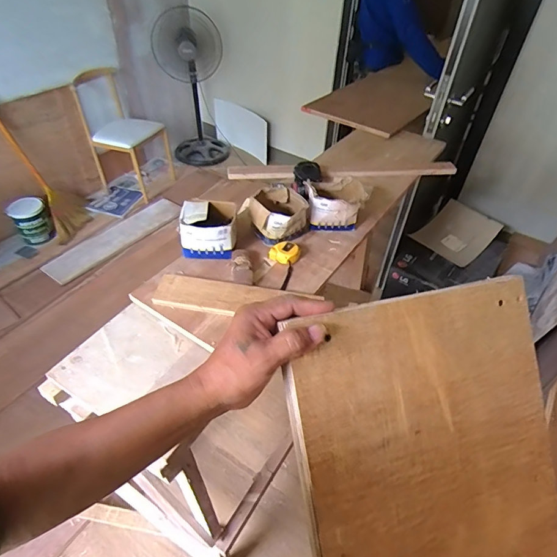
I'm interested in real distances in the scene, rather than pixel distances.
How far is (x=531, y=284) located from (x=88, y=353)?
1.860 metres

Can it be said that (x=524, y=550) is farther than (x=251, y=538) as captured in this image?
No

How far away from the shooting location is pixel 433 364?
1.379 ft

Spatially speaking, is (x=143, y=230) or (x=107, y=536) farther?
(x=143, y=230)

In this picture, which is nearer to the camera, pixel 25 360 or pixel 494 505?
pixel 494 505

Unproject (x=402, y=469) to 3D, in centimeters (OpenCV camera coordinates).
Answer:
(12.7, 19.5, 40.3)

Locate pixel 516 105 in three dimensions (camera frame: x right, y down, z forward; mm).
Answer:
(1123, -816, 1891)

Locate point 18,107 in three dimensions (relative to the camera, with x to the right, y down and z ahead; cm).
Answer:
(-118.2, -77.7, 184.8)

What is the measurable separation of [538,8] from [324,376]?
2.025 meters

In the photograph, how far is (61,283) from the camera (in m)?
1.911

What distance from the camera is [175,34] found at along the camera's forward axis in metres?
2.232

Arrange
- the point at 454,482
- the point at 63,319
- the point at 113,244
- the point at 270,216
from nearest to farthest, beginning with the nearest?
the point at 454,482 → the point at 270,216 → the point at 63,319 → the point at 113,244

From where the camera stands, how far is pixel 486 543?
0.427 meters

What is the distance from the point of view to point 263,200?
1041 mm

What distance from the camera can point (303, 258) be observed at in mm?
976

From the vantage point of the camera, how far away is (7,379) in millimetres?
1537

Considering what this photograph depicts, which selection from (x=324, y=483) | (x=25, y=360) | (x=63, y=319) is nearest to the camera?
(x=324, y=483)

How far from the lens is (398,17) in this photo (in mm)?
1844

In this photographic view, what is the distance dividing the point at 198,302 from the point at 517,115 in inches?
73.52

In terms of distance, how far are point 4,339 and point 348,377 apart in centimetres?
172.6

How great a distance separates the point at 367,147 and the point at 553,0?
3.463 ft

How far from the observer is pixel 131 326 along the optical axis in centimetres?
84.7

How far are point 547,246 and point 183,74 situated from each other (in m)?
2.245
